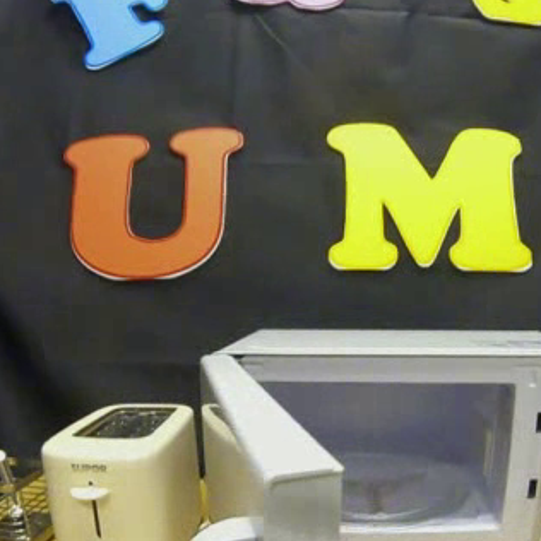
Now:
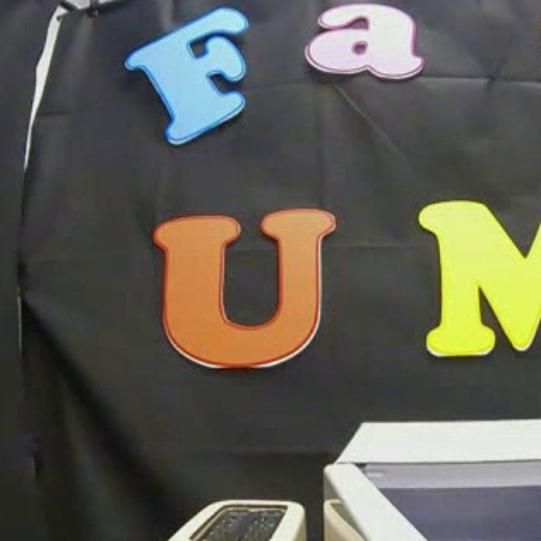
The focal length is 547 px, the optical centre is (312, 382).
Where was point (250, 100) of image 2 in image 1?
[169, 28]
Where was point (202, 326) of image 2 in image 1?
[107, 239]
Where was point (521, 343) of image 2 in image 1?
[424, 259]
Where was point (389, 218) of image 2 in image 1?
[298, 137]
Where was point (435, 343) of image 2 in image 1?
[337, 257]
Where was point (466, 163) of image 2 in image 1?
[380, 89]
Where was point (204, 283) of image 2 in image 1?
[111, 198]
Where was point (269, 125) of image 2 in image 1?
[186, 51]
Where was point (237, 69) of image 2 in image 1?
[159, 0]
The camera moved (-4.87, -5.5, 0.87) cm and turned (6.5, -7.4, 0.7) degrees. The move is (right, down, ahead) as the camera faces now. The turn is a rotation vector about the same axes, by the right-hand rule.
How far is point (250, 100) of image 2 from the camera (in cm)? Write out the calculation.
In image 1: (169, 28)
Lens distortion: too large to triangulate
Estimated depth ≈ 88.9 cm
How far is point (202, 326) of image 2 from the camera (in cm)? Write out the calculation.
In image 1: (107, 239)
Lens distortion: too large to triangulate
Estimated depth ≈ 89.9 cm
